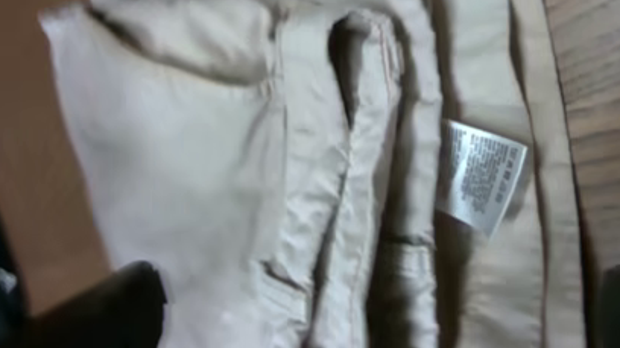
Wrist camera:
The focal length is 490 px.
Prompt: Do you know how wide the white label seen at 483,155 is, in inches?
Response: 1.1 inches

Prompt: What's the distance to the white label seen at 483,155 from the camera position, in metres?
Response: 0.194 metres

